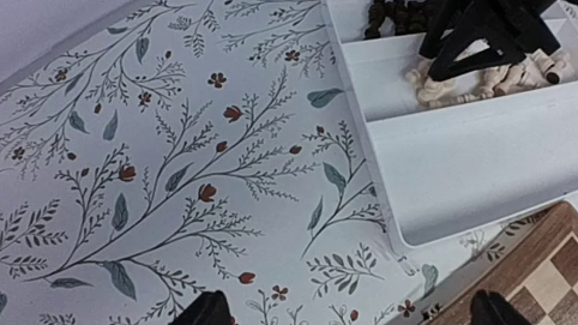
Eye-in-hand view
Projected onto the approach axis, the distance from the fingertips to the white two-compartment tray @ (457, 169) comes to 21.6 cm.
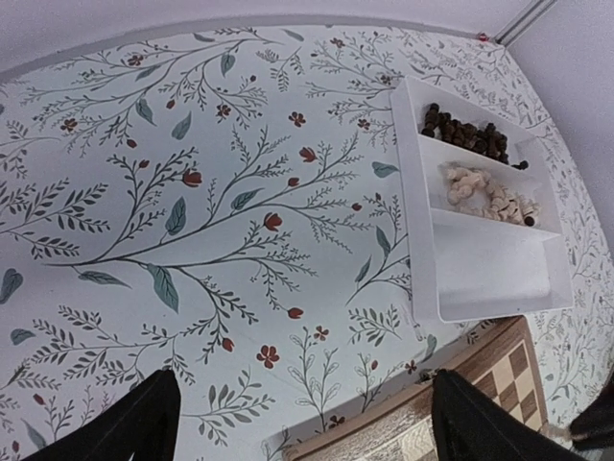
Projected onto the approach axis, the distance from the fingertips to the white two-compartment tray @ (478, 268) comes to 21.0 cm.
